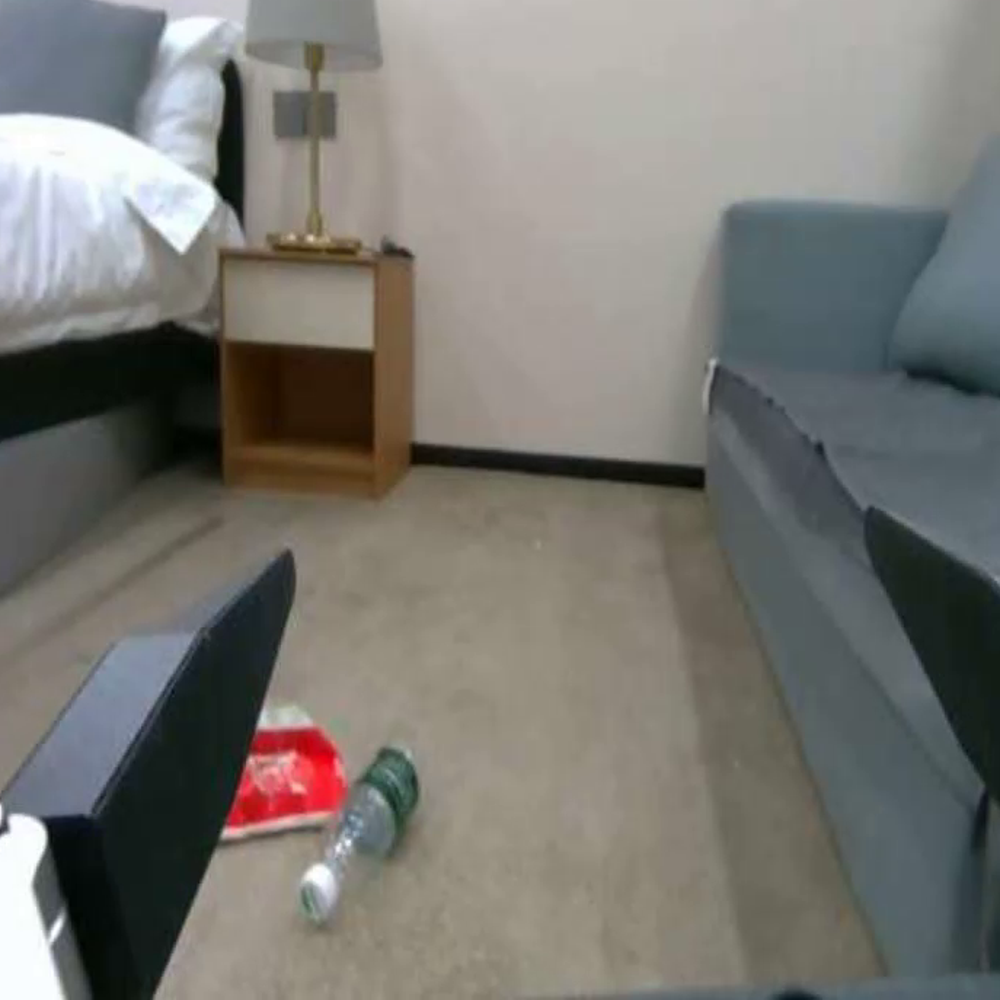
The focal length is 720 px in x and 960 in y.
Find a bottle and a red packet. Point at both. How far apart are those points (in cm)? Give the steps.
Bottle: at (361, 824), depth ≈ 67.6 cm
Red packet: at (284, 791), depth ≈ 73.5 cm
Difference in the image plane ≈ 9.3 cm
Depth difference = 73.5 − 67.6 = 5.9 cm
Total distance = √(difference in the image plane² + depth difference²) = √(9.3² + 5.9²) = 11.0 cm
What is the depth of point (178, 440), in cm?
203.7
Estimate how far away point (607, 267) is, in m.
1.921
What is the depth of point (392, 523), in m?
1.590
